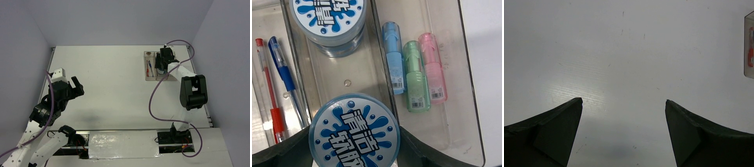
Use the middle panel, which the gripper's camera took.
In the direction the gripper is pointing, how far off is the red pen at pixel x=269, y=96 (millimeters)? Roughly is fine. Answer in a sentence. In the pointing direction, the distance still to close between the jaws and the red pen at pixel x=269, y=96 is 70 mm.
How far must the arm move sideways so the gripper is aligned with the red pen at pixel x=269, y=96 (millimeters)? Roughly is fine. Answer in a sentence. Seen from the wrist camera, the red pen at pixel x=269, y=96 is offset from the fingertips by 111 mm left.
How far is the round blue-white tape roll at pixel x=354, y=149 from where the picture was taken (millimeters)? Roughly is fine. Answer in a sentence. As far as I can tell, the round blue-white tape roll at pixel x=354, y=149 is 120 mm from the camera.
